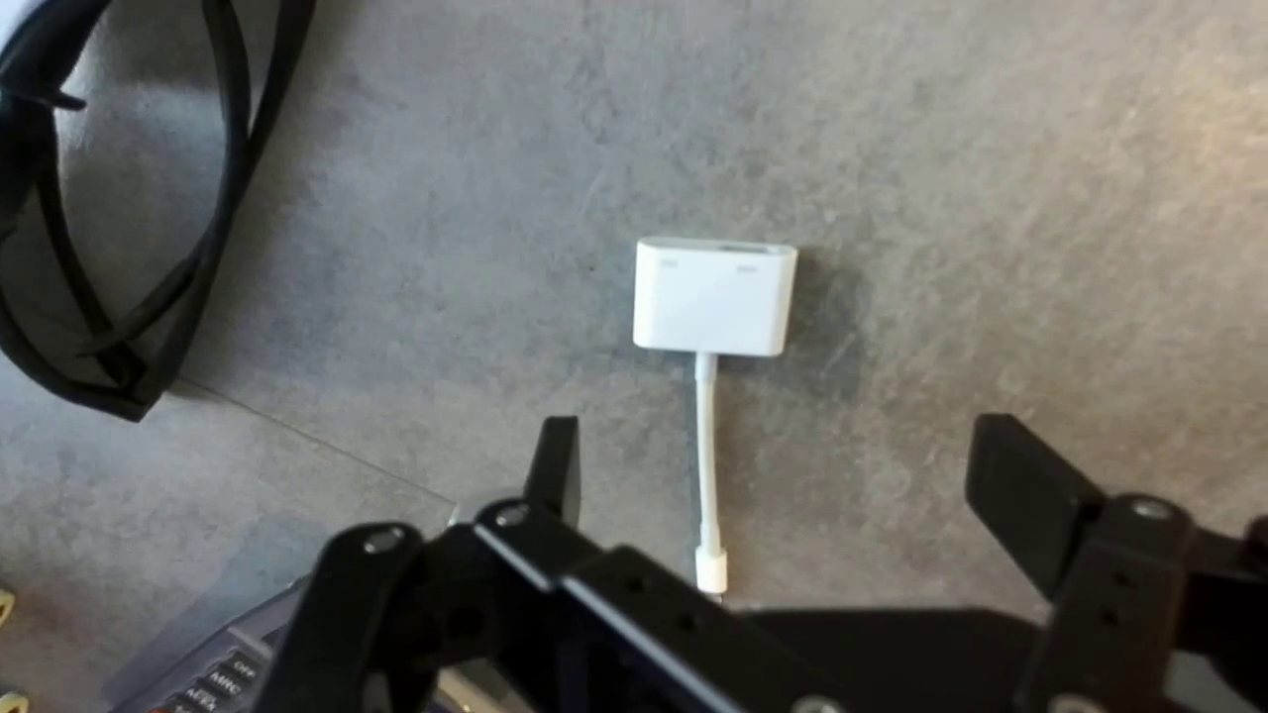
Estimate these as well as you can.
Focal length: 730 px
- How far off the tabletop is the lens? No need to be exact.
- 17 centimeters.
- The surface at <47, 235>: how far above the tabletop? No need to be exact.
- 0 centimeters.
